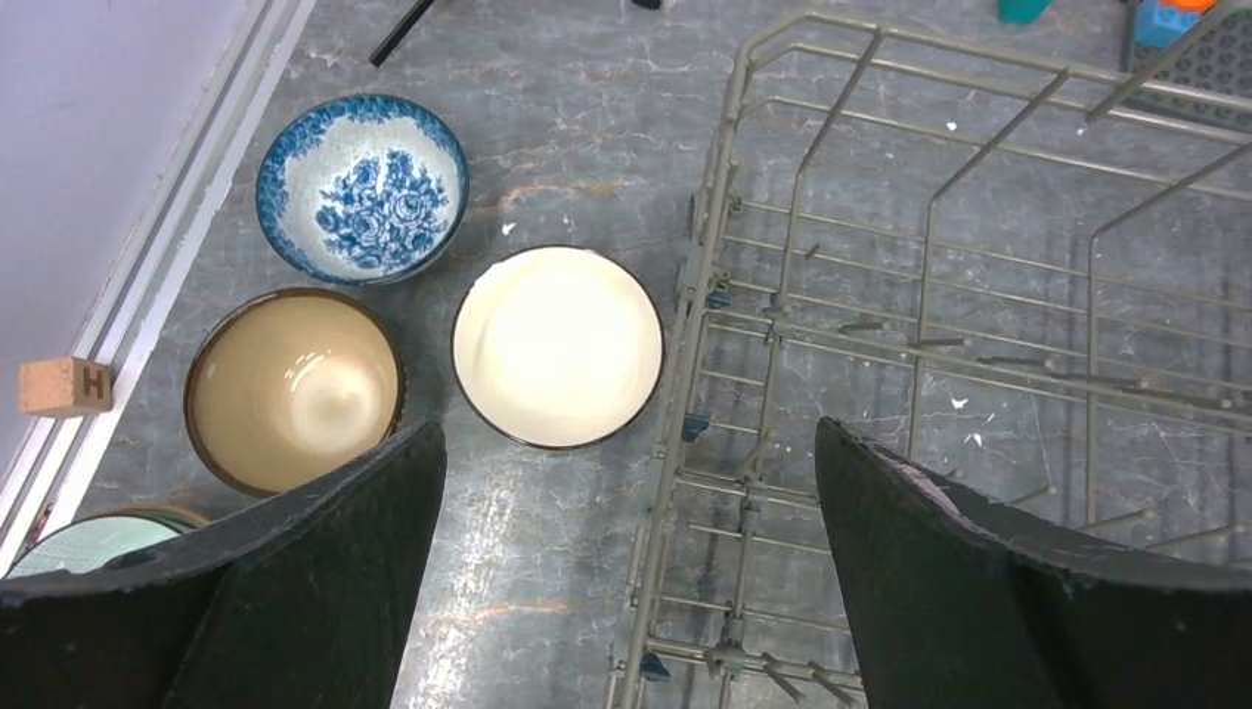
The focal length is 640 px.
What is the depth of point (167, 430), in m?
0.378
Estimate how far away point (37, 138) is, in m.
0.357
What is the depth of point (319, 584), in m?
0.090
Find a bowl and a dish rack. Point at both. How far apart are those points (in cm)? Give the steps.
Bowl: pixel (362, 180), depth ≈ 40.4 cm
Dish rack: pixel (967, 266), depth ≈ 43.3 cm
Difference across the image ≈ 40.3 cm
Depth difference = 43.3 - 40.4 = 2.9 cm
Straight-line distance = √(difference across the image² + depth difference²) = √(40.3² + 2.9²) = 40.4 cm
